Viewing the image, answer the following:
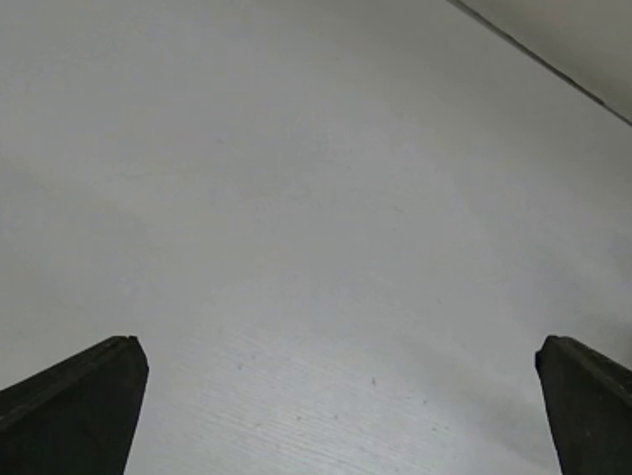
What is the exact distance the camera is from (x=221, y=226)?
0.465 m

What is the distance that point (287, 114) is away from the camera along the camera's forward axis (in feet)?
1.751

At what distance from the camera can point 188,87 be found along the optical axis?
19.92 inches

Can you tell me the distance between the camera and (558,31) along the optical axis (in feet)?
2.298

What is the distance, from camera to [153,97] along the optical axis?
489 millimetres

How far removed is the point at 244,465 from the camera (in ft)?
1.315

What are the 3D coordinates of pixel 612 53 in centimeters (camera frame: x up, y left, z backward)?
(19.8, -31.8, -69.8)

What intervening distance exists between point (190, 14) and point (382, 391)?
325 millimetres

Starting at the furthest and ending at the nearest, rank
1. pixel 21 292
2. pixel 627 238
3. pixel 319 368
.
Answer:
1. pixel 627 238
2. pixel 319 368
3. pixel 21 292

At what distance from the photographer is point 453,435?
0.469 m

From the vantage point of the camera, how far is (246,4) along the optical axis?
56.7cm

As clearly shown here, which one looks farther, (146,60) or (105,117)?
(146,60)

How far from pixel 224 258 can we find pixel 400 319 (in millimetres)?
139

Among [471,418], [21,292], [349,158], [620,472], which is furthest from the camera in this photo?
[349,158]

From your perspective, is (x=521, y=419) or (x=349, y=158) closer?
(x=521, y=419)

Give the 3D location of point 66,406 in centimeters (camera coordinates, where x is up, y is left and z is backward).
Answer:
(-2.9, 4.2, -11.4)

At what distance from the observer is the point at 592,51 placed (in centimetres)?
70.7

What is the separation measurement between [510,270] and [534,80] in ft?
0.790

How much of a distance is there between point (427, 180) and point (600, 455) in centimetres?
46.7

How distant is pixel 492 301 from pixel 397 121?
17.6cm

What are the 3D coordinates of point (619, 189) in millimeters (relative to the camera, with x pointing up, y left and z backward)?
(51, -318, -676)

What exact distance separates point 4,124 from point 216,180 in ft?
0.448

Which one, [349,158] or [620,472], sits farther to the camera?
[349,158]
